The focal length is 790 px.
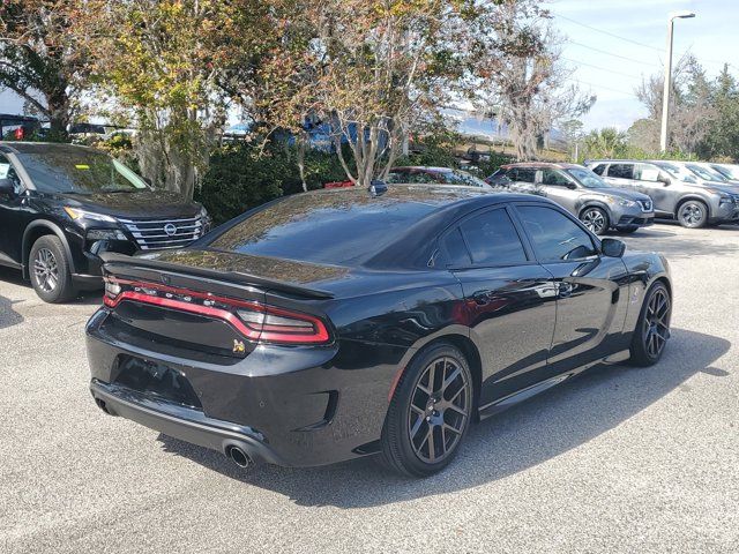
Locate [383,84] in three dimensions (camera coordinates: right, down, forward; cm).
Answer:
(24, -313, 1288)

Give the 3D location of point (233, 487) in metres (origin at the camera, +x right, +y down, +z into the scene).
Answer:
(-0.69, 1.08, 4.04)

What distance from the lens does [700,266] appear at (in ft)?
41.7

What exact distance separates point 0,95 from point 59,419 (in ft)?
65.9

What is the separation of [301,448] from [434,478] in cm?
91

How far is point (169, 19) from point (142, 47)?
1.85 ft

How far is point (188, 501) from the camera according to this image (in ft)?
12.7

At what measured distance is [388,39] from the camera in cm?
1286

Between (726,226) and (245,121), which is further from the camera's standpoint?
(726,226)

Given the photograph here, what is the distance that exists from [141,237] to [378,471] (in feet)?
16.4

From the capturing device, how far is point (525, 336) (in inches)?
188

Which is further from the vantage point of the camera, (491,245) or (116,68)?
(116,68)

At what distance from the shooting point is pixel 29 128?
16.0 meters

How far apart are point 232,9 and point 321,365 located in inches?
365

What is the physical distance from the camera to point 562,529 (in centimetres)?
364

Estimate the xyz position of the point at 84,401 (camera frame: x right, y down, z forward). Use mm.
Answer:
(-1922, 838, 5344)

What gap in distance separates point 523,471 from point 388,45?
9887 millimetres

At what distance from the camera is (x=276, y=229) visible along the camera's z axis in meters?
4.81

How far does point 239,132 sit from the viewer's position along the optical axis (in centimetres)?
1756

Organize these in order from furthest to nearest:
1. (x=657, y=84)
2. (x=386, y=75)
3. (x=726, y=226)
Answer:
(x=657, y=84) → (x=726, y=226) → (x=386, y=75)

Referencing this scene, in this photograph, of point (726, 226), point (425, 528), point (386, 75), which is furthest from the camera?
point (726, 226)

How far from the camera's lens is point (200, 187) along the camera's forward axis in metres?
14.5

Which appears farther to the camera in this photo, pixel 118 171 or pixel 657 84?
pixel 657 84
